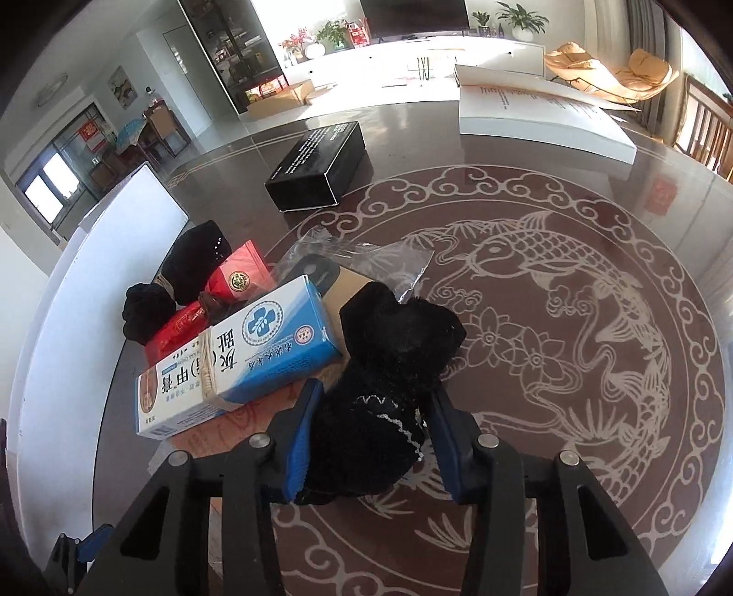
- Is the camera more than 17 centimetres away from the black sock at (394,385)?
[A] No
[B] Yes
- [A]
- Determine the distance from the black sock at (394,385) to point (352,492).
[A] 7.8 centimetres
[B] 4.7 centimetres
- [B]
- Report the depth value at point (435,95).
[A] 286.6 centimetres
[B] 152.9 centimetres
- [B]
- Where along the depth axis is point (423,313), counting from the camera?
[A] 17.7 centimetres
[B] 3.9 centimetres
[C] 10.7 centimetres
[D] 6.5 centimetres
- [C]
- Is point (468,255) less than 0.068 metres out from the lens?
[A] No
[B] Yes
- [A]
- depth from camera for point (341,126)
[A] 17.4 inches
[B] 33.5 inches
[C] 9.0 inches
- [C]
